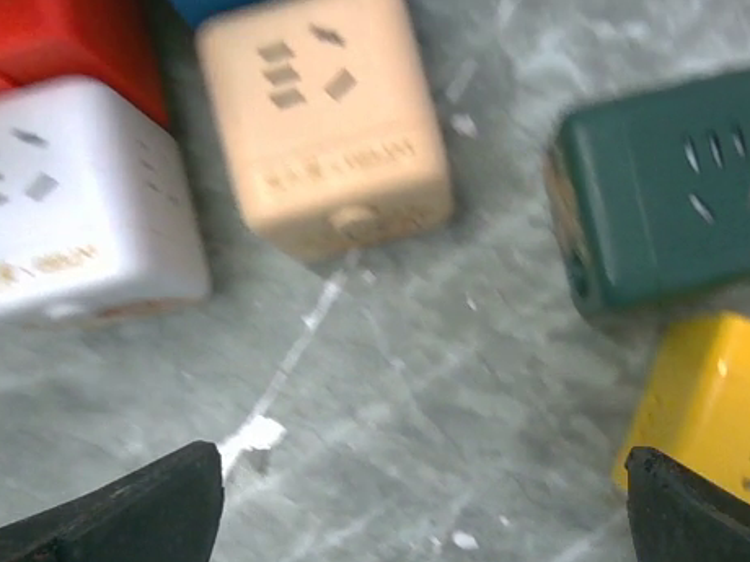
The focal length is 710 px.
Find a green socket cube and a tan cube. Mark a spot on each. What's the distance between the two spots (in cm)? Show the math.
Green socket cube: pixel (672, 178), depth ≈ 18.3 cm
Tan cube: pixel (326, 121), depth ≈ 18.3 cm
Offset across the image ≈ 9.1 cm
Depth offset = 18.3 - 18.3 = 0.0 cm
Total distance = √(offset across the image² + depth offset²) = √(9.1² + 0.0²) = 9.1 cm
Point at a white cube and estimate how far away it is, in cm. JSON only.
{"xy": [48, 163], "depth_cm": 18.7}
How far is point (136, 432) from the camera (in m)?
0.249
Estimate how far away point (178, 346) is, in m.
0.247
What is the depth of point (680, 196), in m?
0.183
